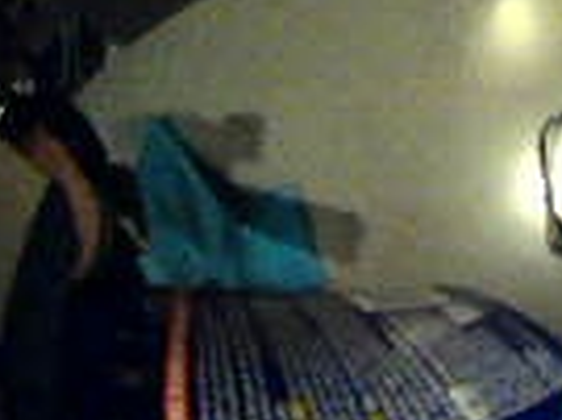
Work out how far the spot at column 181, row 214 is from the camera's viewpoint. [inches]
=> The depth is 14.3 inches.
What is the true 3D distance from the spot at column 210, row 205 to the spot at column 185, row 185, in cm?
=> Just about 4.0 centimeters.
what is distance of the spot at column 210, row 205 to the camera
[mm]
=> Roughly 342 millimeters from the viewpoint.
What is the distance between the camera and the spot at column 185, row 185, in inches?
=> 14.0 inches, roughly.
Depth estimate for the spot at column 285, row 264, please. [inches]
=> The spot at column 285, row 264 sits about 12.7 inches away.
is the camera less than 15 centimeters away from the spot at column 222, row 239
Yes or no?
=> no
